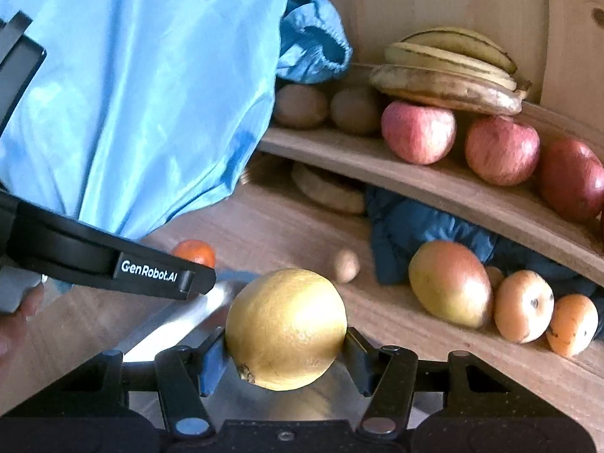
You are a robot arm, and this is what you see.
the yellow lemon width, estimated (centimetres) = 4.6
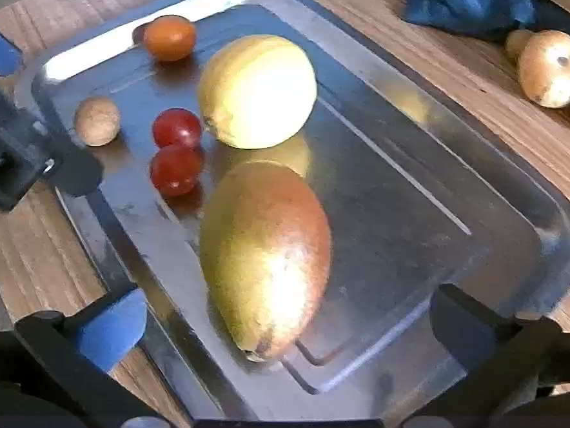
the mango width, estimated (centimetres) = 4.7
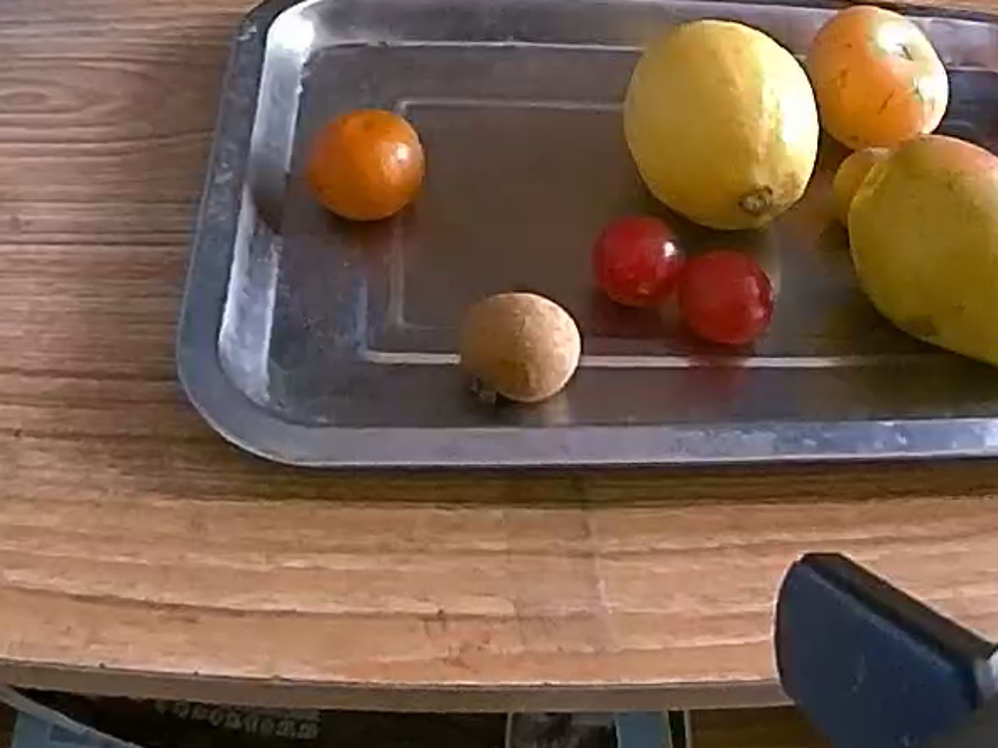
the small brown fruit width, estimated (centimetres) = 2.9
